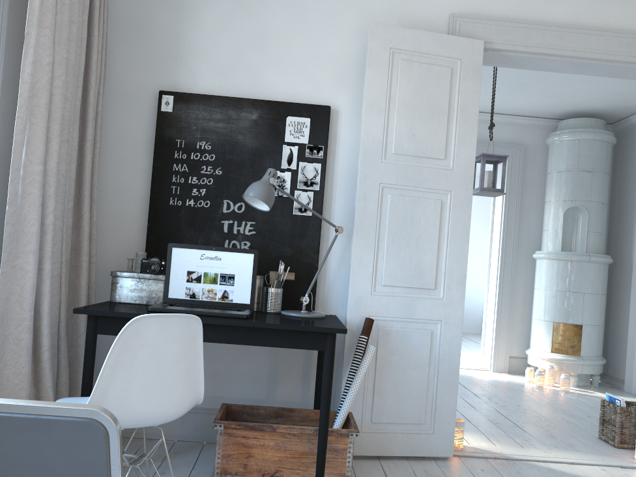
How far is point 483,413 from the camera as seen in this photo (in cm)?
434

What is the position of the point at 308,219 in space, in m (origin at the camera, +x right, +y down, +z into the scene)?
(-0.05, -0.11, 3.20)

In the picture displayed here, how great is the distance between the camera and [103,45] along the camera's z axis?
122 inches

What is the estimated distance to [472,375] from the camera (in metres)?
5.98

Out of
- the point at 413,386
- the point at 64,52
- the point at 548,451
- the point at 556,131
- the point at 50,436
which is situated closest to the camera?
the point at 50,436

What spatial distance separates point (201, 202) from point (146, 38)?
97 cm

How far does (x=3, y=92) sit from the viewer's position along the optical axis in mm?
2589

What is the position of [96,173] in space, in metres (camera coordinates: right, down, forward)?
(-1.18, -0.35, 3.07)

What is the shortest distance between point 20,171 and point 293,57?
1.61 metres

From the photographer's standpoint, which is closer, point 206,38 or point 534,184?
point 206,38

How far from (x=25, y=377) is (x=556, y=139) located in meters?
5.45

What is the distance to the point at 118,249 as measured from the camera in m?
3.20

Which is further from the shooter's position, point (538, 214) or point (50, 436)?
point (538, 214)

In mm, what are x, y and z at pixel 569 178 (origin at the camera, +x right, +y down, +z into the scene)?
(2569, -608, 5931)

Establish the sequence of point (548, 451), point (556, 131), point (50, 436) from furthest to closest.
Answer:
point (556, 131)
point (548, 451)
point (50, 436)

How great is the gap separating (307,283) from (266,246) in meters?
0.30

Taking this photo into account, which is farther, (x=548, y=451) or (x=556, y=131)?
(x=556, y=131)

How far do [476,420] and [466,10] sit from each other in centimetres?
273

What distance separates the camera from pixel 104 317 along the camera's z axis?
248 centimetres

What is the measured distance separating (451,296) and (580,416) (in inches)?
83.9

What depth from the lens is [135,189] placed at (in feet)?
10.6

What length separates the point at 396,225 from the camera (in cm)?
314

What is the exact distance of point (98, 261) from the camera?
320 centimetres
